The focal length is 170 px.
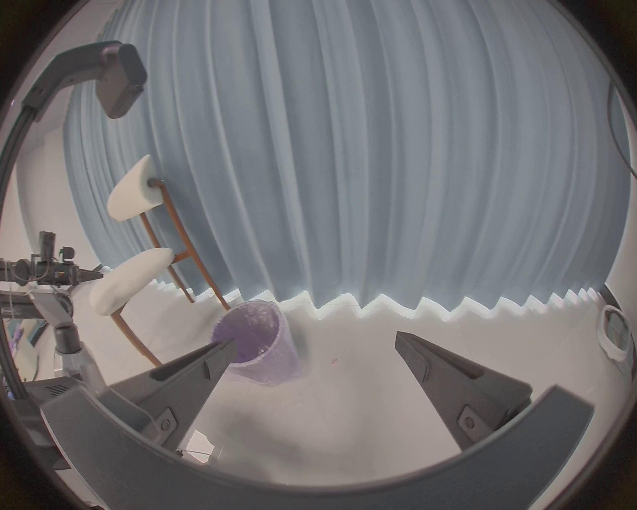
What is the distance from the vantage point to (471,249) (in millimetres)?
495

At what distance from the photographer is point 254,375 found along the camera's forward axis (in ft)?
1.29

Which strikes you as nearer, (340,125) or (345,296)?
(340,125)

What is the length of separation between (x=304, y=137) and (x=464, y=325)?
94.2cm

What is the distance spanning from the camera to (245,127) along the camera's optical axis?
0.45 m

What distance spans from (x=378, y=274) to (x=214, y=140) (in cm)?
82.1

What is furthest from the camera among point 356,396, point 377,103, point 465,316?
point 465,316

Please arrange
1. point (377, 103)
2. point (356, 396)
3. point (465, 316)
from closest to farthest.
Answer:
point (377, 103), point (356, 396), point (465, 316)

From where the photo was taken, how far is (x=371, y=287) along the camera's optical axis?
2.306ft

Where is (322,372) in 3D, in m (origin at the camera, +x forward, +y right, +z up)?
(0.530, 0.016, -0.413)

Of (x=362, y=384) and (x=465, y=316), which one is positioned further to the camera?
(x=465, y=316)

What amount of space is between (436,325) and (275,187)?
857mm

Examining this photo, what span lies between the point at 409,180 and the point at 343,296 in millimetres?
597

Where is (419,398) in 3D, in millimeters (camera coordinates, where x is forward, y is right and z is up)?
(386, 322, -451)

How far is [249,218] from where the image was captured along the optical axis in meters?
0.60

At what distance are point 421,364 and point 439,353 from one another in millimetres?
13

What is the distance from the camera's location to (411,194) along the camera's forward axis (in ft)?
1.50

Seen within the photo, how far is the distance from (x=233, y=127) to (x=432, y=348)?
66.9 centimetres

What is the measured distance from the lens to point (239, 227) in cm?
71.0

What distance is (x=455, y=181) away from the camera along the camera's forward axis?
0.40 meters

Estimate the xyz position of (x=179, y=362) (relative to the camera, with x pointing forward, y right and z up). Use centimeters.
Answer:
(5.1, -5.7, -4.4)

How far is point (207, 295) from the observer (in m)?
0.94

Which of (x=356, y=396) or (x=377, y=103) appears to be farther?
(x=356, y=396)
